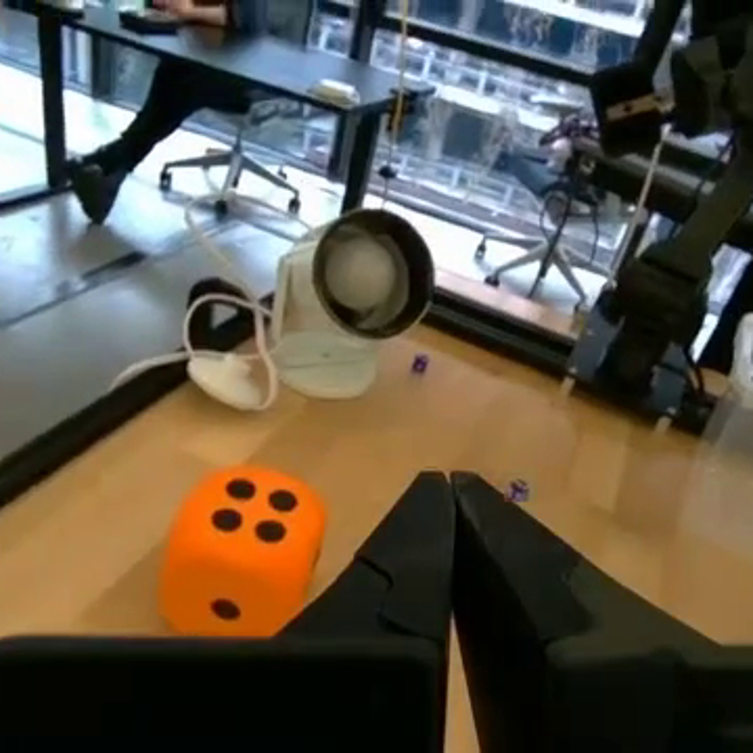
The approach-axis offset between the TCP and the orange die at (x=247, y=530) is 228 mm.
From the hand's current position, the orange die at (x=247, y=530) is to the left.
